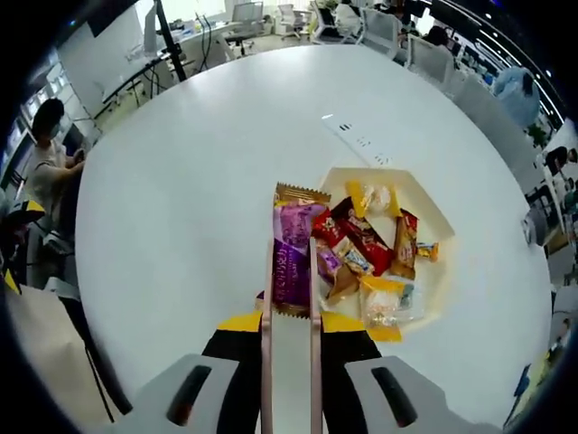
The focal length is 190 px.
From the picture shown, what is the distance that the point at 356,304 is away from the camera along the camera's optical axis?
0.181 metres

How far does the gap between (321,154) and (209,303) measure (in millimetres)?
247

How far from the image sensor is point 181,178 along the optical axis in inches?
9.81

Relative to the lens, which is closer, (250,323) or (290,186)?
(250,323)

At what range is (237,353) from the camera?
62mm

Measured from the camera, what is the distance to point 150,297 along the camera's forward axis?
0.184 m

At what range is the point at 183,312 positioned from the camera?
0.594 ft

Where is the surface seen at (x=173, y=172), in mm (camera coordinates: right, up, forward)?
(-189, 81, 255)

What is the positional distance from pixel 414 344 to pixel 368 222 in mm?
170

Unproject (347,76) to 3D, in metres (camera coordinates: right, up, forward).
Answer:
(0.145, 0.388, 0.379)

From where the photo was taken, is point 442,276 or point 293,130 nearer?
point 442,276

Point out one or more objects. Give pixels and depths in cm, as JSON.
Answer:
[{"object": "tray", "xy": [432, 203], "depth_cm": 20.3}]

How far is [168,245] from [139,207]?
100 millimetres

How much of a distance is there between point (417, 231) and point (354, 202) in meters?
0.100

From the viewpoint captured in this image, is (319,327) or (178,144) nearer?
(319,327)

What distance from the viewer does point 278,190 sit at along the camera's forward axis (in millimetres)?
126

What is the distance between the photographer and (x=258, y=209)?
231mm

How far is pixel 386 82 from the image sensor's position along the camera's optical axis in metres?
0.386
